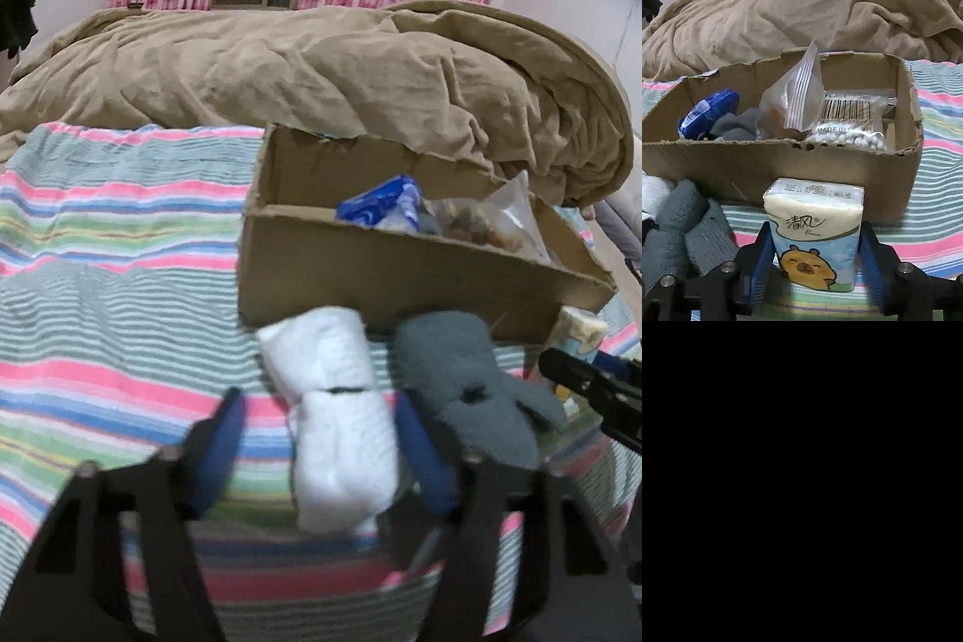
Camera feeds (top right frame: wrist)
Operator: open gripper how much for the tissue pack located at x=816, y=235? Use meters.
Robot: I'd say 0.043m.
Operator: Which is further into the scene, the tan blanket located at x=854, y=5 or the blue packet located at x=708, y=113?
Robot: Farther: the tan blanket
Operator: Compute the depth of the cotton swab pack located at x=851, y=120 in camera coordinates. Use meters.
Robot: Depth: 0.144m.
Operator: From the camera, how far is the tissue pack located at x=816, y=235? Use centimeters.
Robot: I'd estimate 9.7cm.
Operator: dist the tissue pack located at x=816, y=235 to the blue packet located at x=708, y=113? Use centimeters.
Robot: Estimated: 14.7cm.
